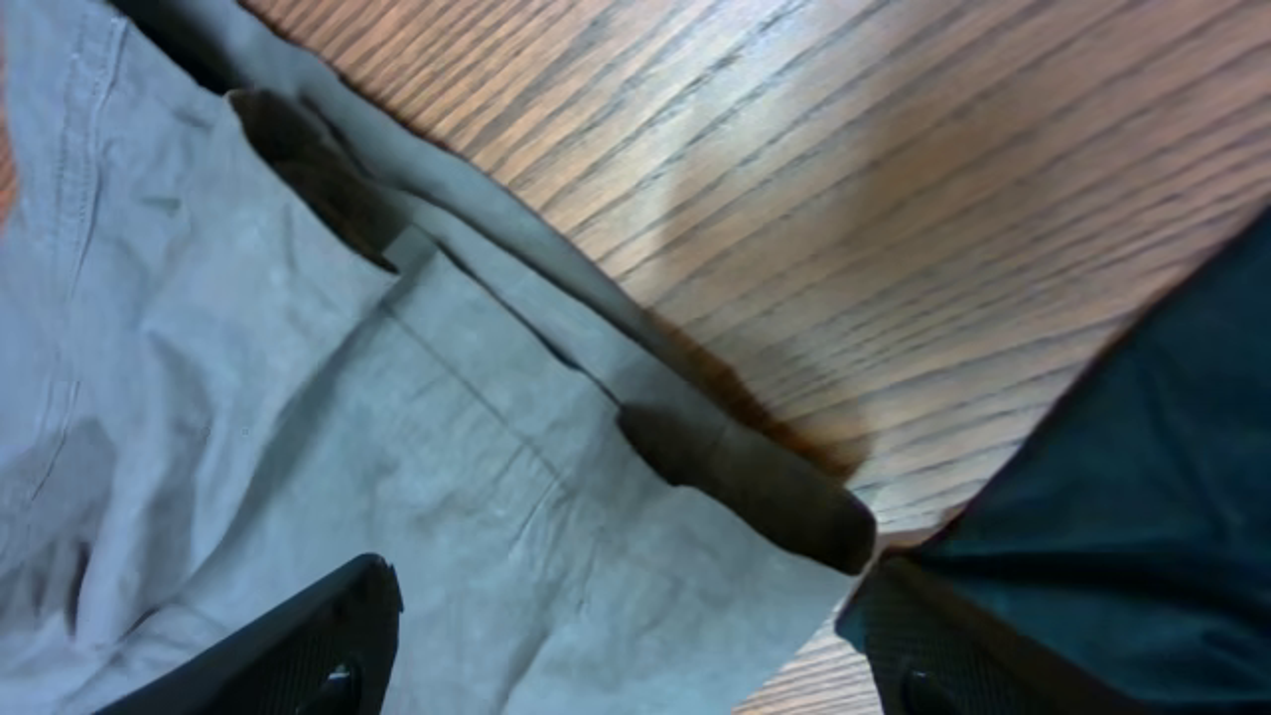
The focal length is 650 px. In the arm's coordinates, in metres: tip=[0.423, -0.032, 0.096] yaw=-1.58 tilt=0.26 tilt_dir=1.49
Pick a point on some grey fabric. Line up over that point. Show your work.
Grey fabric: pixel (451, 445)
Spot straight below the gripper: (723, 337)
Error right in the picture ≈ -0.089 m
Error up in the picture ≈ -0.047 m
Picture right, in the arm's axes = (cos(yaw), sin(yaw)) = (cos(-1.58), sin(-1.58)) = (-0.009, -1.000)
Picture up, in the arm's axes = (-sin(yaw), cos(yaw)) = (1.000, -0.009)
Move = error right · picture right + error up · picture up = -0.089 · (-0.009, -1.000) + (-0.047) · (1.000, -0.009) = (-0.046, 0.089) m
Goal = tip + move = (0.423, -0.032) + (-0.046, 0.089) = (0.377, 0.057) m
Distance to move = √((-0.046)² + 0.089²) = 0.100 m
Already lined up (within 0.02 m)? 0.100 ≥ 0.02, so no
